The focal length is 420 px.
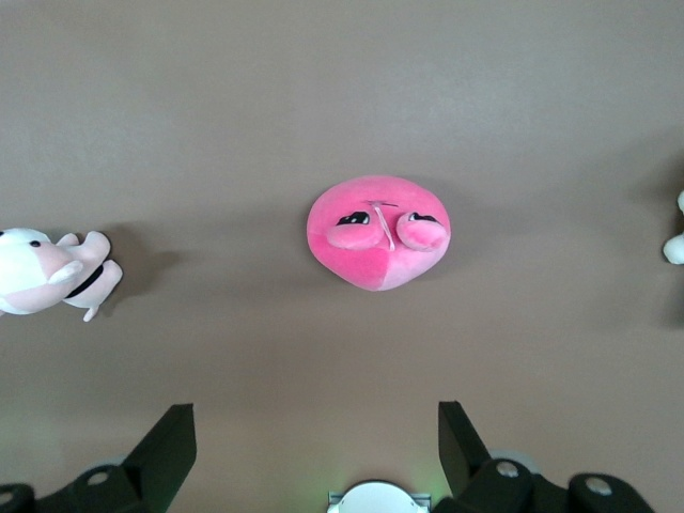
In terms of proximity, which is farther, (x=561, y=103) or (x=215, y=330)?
(x=215, y=330)

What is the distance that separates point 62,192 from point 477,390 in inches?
29.28

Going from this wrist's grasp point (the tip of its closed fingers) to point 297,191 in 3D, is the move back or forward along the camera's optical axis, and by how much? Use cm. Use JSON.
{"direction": "forward", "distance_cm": 45.9}

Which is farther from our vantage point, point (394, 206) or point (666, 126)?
point (666, 126)

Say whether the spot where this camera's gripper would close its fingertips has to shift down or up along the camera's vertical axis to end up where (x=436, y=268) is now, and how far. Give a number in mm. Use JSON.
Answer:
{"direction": "up", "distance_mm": 43}

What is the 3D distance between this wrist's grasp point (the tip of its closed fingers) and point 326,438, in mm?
621

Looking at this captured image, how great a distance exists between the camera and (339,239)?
17.39 inches

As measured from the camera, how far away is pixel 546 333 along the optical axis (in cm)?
64.4

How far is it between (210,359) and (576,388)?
607 millimetres

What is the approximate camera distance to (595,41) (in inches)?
21.15

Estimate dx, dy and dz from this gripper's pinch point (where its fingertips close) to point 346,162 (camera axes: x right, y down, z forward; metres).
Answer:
(0.014, -0.199, 0.443)

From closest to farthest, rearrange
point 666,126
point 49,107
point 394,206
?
point 394,206
point 666,126
point 49,107

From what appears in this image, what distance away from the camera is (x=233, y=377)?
712 mm

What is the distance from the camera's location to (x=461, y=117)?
0.576m

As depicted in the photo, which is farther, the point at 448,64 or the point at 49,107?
the point at 49,107

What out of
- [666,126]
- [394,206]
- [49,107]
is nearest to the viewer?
[394,206]

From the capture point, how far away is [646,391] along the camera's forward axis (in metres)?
0.651

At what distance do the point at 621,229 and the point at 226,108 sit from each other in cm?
60.1

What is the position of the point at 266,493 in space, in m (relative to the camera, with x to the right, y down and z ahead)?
(-0.146, 0.441, 0.769)

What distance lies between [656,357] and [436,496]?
433 mm

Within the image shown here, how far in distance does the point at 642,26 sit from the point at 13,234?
0.864 meters

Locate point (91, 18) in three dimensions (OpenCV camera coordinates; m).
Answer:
(-0.363, -0.344, 0.588)

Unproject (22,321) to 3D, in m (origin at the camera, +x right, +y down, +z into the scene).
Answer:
(-0.566, 0.111, 0.721)

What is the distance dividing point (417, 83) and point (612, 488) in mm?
562

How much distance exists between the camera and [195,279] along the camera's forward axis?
67.3cm

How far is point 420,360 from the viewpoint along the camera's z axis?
0.674 metres

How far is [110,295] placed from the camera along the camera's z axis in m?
0.693
